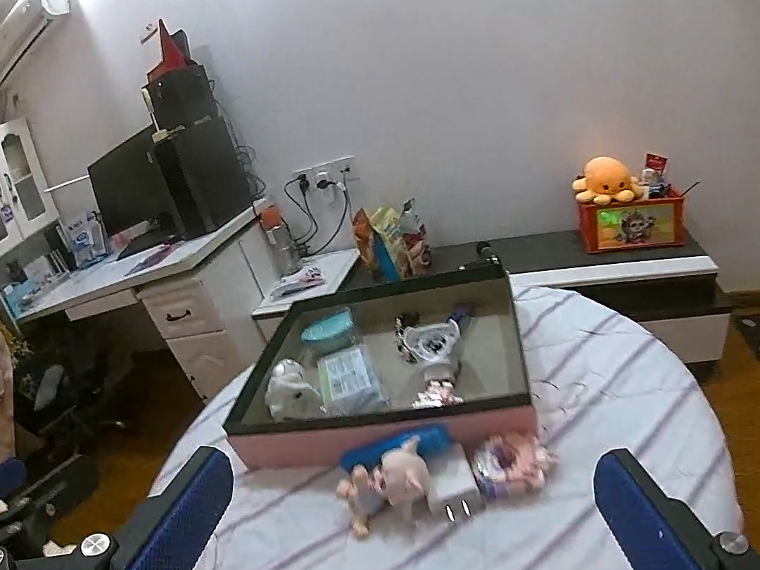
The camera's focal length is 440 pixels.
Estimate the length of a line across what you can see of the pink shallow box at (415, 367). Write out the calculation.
Real size ~ 30.7 cm
Opposite edges: (231, 409), (521, 344)
Size in pixels = sqrt((521 - 231)**2 + (409 - 344)**2) = 297 px
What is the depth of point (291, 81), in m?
1.290
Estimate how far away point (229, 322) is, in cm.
129.3
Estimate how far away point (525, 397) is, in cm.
31.7
